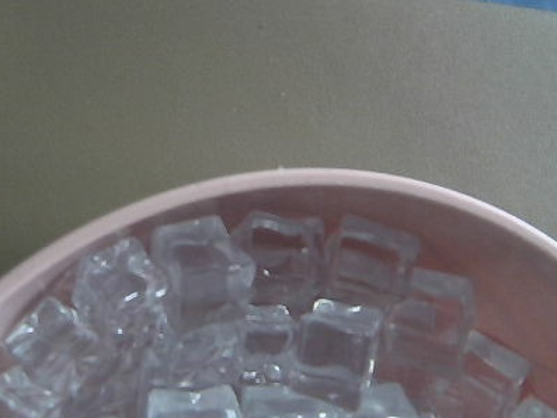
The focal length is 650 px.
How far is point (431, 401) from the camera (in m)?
0.194
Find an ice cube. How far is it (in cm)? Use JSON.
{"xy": [336, 349], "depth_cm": 18.5}
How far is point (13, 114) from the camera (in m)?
0.223
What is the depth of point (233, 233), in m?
0.184
